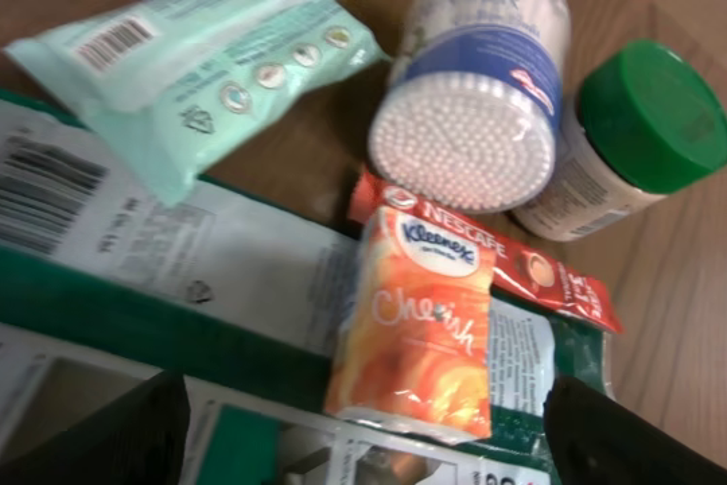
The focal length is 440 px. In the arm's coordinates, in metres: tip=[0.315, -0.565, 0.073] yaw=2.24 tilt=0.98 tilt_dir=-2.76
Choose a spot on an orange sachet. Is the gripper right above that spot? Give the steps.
Orange sachet: pixel (409, 383)
Spot straight below the gripper: (298, 418)
Error right in the image ≈ 0.027 m
Error up in the image ≈ 0.009 m
Image right, in the arm's axes = (cos(yaw), sin(yaw)) = (cos(2.24), sin(2.24)) = (-0.620, 0.784)
Image up, in the arm's axes = (-sin(yaw), cos(yaw)) = (-0.784, -0.620)
Move = error right × image right + error up × image up = 0.027 × (-0.620, 0.784) + 0.009 × (-0.784, -0.620) = (-0.024, 0.016) m
Goal = tip + move = (0.315, -0.565) + (-0.024, 0.016) = (0.291, -0.549) m
Length of the move = √((-0.024)² + 0.016²) = 0.029 m
Lined up (within 0.02 m)? 0.029 ≥ 0.02, so no
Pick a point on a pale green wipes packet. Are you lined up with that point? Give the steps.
Pale green wipes packet: pixel (178, 73)
Spot straight below the gripper: (298, 418)
Error right in the image ≈ -0.059 m
Error up in the image ≈ 0.114 m
Image right, in the arm's axes = (cos(yaw), sin(yaw)) = (cos(2.24), sin(2.24)) = (-0.620, 0.784)
Image up, in the arm's axes = (-sin(yaw), cos(yaw)) = (-0.784, -0.620)
Move = error right × image right + error up × image up = -0.059 × (-0.620, 0.784) + 0.114 × (-0.784, -0.620) = (-0.053, -0.117) m
Goal = tip + move = (0.315, -0.565) + (-0.053, -0.117) = (0.262, -0.682) m
Length of the move = √((-0.053)² + (-0.117)²) = 0.128 m
Lined up (within 0.02 m)? 0.128 ≥ 0.02, so no
